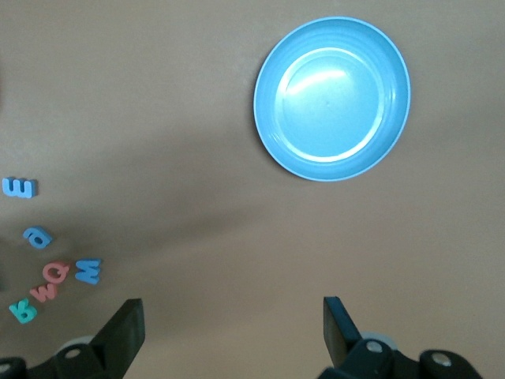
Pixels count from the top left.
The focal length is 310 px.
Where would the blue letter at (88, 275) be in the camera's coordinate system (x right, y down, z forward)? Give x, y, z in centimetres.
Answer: [-24.1, 12.4, 44.0]
